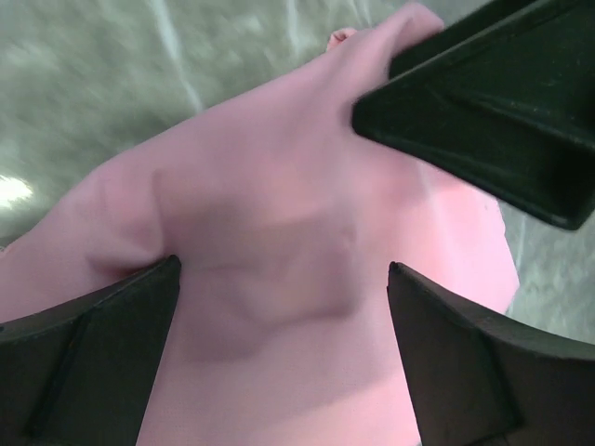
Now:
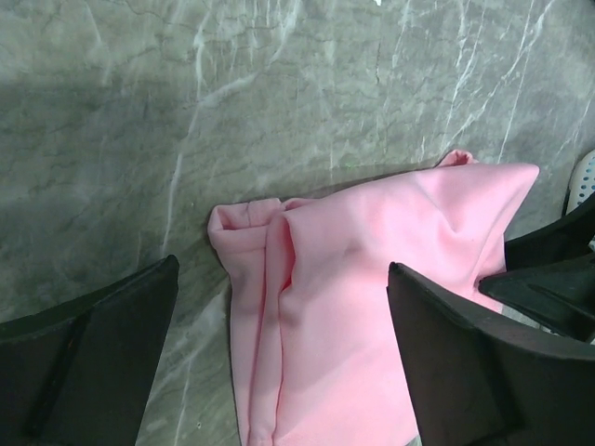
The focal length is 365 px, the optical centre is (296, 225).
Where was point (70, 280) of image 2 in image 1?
out of view
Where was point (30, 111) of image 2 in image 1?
out of view
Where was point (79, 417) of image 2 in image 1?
on the gripper
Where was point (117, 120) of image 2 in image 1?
out of view
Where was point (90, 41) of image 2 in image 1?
out of view
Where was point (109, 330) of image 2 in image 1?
on the gripper
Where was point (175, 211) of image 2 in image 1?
out of view
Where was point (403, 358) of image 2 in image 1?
on the gripper
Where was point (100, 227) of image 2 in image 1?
out of view
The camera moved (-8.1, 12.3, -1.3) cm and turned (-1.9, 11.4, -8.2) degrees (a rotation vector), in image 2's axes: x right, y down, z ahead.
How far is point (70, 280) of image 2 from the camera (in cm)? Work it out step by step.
In image 1: out of view, so can't triangulate
Estimated depth ≈ 12.9 cm
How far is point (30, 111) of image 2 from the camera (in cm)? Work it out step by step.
In image 1: out of view, so can't triangulate
Estimated depth ≈ 11.2 cm
